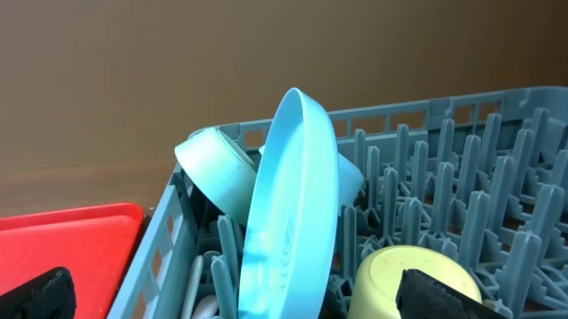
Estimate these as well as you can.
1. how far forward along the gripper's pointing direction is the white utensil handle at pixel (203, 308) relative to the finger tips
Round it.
The white utensil handle at pixel (203, 308) is 0.14 meters ahead.
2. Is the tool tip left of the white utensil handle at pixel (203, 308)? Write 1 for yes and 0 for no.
0
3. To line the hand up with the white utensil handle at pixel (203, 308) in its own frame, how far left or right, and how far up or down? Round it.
Aligning the claw with the white utensil handle at pixel (203, 308) in gripper coordinates takes 0.03 meters left and 0.17 meters down.
